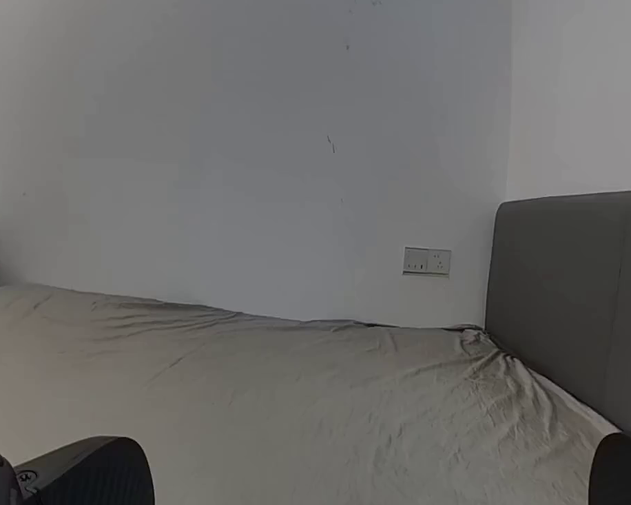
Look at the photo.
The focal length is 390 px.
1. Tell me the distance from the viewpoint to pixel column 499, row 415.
Around 71.3 cm
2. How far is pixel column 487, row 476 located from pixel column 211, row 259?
Around 116.6 cm
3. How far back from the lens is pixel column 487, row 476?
Around 51.3 cm
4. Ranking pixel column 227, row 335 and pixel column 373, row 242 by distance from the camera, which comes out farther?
Pixel column 373, row 242
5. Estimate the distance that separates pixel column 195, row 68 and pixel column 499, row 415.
Around 150.9 cm
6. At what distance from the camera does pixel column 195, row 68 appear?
Around 137.4 cm
